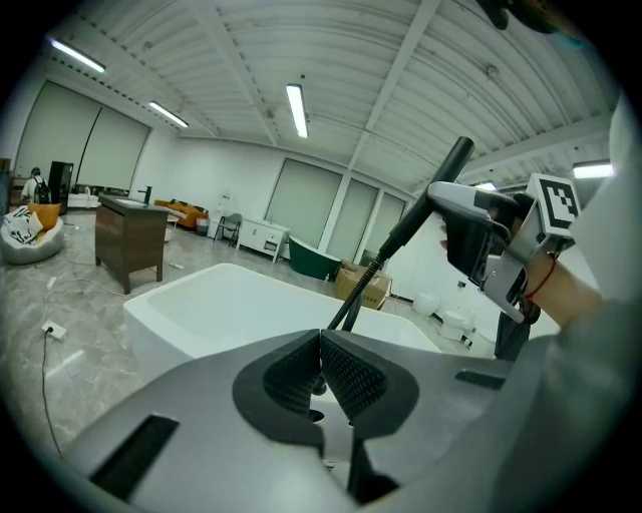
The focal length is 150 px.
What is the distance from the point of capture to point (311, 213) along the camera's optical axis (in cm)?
387.5

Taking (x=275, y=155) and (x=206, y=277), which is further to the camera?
(x=275, y=155)

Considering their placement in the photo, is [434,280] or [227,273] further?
[434,280]

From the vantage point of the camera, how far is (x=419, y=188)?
10.340ft

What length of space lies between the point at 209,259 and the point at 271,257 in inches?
62.93

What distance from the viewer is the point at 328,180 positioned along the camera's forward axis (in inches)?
147.44

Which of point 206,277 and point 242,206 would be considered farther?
point 242,206

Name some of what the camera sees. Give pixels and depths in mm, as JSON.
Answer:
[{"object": "tub", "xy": [202, 302], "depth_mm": 679}]

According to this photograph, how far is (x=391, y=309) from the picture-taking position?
9.685 feet

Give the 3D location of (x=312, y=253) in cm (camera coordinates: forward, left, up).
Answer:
(321.4, 17.7, 5.3)

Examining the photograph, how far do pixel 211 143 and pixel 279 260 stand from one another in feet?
13.863

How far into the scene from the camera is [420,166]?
2517 millimetres

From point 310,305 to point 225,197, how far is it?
12.864 ft

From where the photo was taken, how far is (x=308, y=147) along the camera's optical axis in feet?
10.887

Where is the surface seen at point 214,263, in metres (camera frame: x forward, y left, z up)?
(2.257, 1.801, -0.111)

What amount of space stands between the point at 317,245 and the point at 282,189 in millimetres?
1771

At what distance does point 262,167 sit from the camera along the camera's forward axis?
3602 mm

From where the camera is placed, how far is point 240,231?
3284 millimetres
